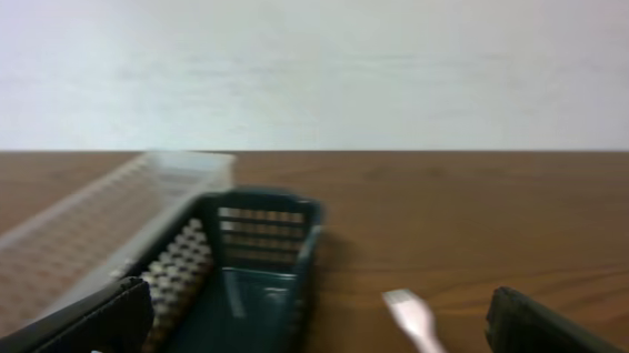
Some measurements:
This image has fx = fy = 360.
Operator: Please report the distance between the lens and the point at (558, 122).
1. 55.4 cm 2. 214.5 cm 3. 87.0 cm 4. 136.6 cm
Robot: 1
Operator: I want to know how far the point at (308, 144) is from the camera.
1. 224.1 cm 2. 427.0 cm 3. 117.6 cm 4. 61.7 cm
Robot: 4
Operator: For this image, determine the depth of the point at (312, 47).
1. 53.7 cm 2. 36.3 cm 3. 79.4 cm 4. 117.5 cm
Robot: 1
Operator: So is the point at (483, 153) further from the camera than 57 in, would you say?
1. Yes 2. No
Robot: 2
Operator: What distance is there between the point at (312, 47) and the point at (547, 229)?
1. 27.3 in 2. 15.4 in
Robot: 2
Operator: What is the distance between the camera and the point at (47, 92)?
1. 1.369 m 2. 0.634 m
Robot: 2
